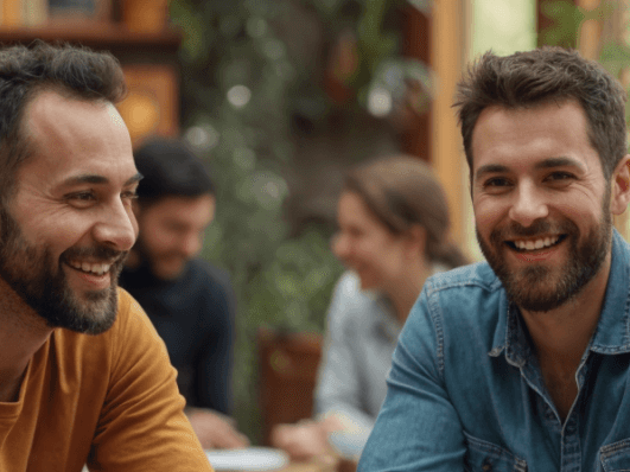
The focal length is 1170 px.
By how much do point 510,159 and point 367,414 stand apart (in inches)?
81.0

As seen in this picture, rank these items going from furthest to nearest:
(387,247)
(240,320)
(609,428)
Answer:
1. (240,320)
2. (387,247)
3. (609,428)

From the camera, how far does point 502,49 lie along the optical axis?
6.92 feet

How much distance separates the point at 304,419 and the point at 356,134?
1478mm

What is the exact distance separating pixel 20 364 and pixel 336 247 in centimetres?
199

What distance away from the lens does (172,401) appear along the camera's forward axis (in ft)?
6.24

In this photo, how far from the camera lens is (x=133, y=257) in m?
3.76

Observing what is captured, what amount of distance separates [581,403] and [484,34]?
335 centimetres

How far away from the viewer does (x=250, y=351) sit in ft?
17.2

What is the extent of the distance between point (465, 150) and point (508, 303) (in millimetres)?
270

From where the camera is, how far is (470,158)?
196 cm

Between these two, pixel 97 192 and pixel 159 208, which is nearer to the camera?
pixel 97 192

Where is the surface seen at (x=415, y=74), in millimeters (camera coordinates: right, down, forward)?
(438, -703, 5123)

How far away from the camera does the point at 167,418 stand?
1875 mm

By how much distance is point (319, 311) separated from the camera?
5.15 m

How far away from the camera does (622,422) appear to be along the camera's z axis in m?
1.77

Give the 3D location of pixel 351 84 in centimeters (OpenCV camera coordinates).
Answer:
(17, -69, 541)

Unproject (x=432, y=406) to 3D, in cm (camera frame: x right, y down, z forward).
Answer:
(19, 27, 186)

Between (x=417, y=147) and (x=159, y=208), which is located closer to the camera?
(x=159, y=208)

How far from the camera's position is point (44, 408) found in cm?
183

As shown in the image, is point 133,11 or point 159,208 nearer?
point 159,208

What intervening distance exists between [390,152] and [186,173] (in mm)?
2051

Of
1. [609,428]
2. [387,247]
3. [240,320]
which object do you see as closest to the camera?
[609,428]
